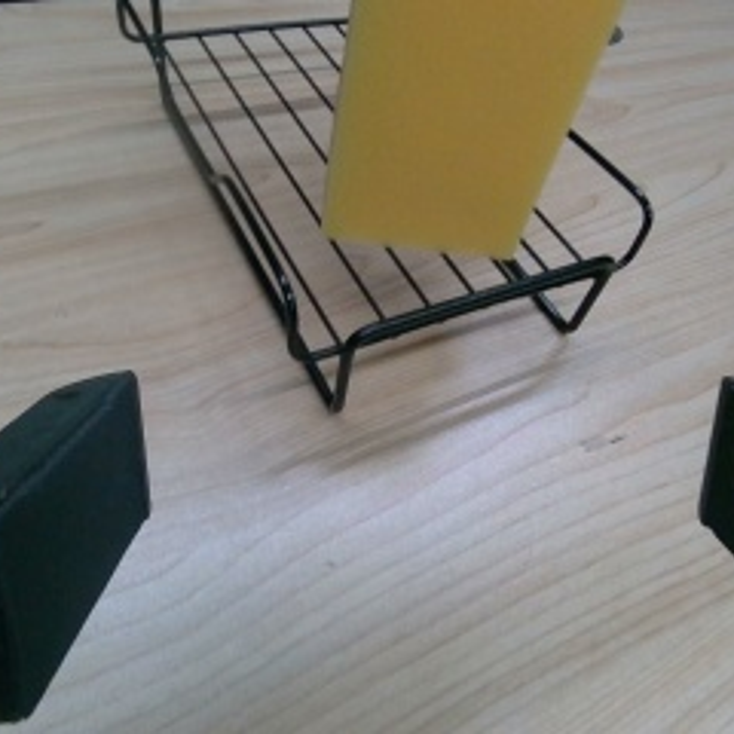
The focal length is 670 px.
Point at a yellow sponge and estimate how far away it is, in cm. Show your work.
Location: (469, 68)
Opposite edges: (340, 106), (568, 130)
Size in the image = √((568 − 340)² + (130 − 106)²) = 229 px
Real size ≈ 6.8 cm
Distance from the camera = focal length × real size ÷ size in the image = 670 × 6.8 ÷ 229 = 19.9 cm
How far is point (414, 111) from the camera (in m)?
0.193
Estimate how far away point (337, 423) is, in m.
0.230
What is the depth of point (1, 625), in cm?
6.3
